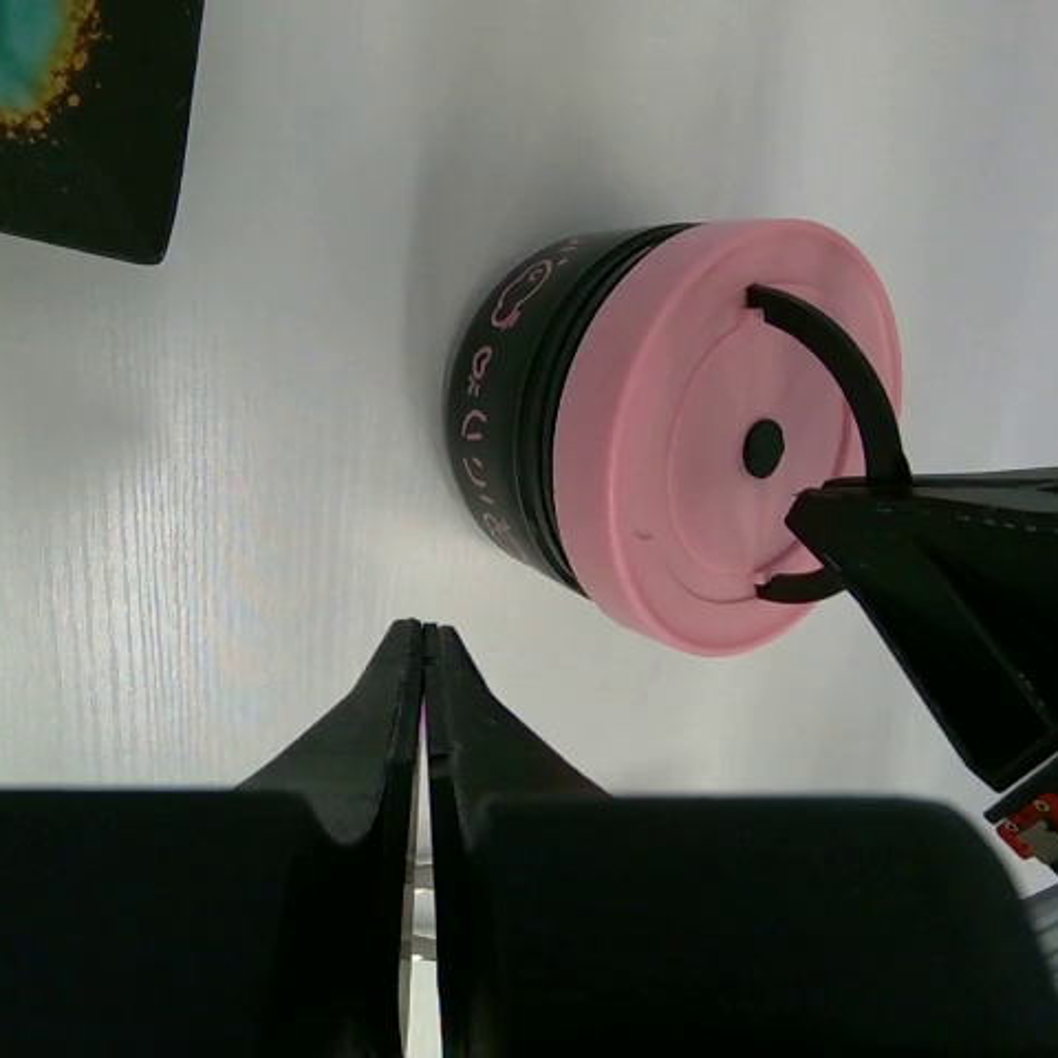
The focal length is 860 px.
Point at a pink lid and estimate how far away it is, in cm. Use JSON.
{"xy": [673, 534], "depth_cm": 23.0}
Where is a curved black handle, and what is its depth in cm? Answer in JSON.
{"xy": [792, 314], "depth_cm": 21.7}
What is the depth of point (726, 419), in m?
0.230
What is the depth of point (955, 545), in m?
0.185
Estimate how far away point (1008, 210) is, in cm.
40.2
